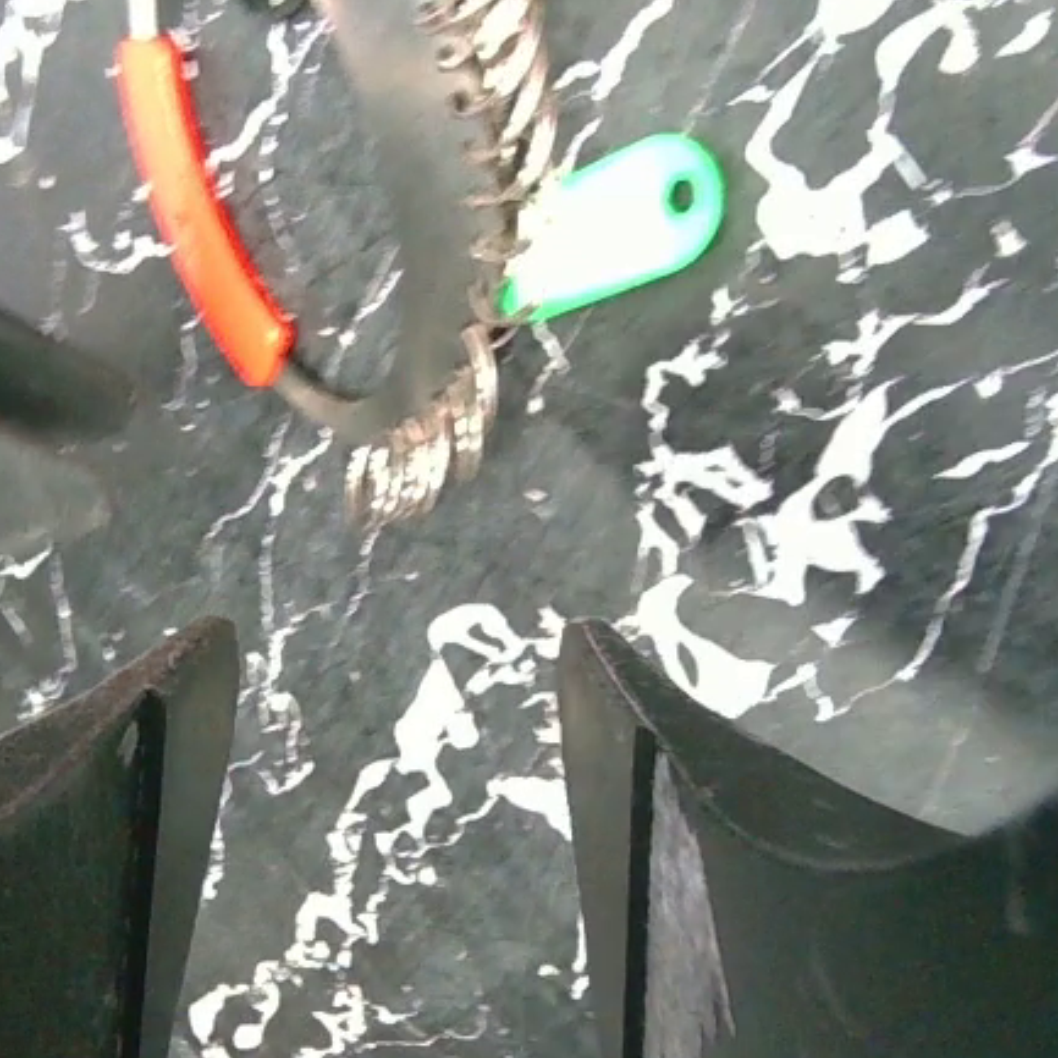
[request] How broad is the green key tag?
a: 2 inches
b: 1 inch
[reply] b
